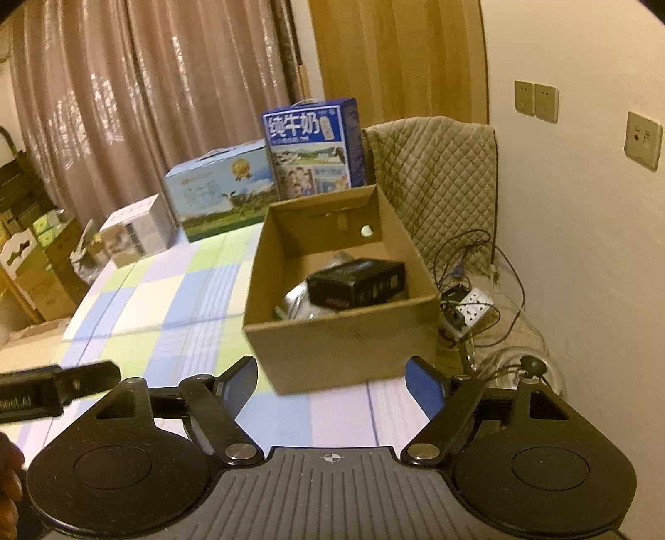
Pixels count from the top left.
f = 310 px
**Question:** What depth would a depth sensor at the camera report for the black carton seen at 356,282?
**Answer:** roughly 38.3 cm

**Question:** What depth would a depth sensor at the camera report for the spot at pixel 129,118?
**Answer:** roughly 128.8 cm

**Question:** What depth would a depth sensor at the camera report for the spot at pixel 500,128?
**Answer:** roughly 75.2 cm

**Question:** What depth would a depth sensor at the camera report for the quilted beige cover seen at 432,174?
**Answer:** roughly 83.2 cm

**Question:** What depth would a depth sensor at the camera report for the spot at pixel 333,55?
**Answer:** roughly 65.6 cm

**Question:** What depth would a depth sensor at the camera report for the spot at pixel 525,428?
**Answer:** roughly 5.8 cm

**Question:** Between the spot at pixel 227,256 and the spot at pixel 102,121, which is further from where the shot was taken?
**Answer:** the spot at pixel 102,121

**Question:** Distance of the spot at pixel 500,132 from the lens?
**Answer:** roughly 76.4 cm

